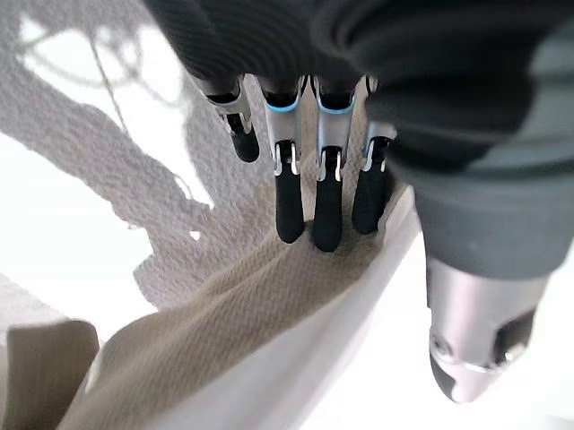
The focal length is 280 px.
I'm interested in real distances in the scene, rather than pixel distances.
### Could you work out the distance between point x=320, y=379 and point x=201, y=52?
My estimate is 13.6 cm.

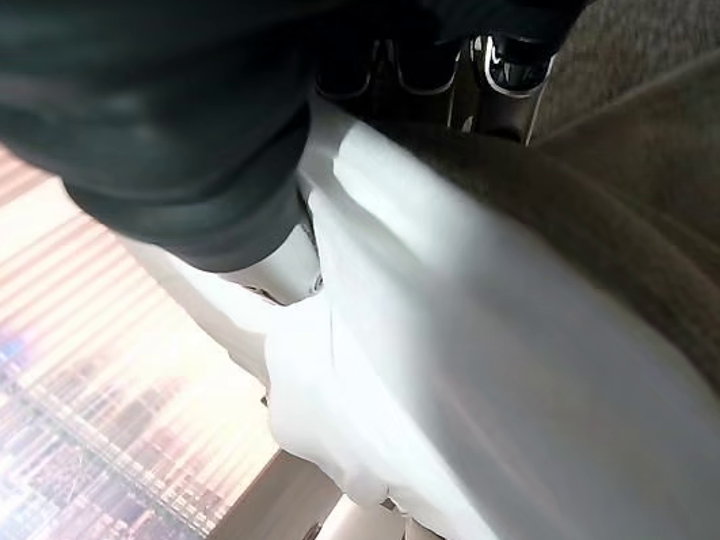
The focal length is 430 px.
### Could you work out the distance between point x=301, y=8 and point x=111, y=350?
My estimate is 115.1 cm.

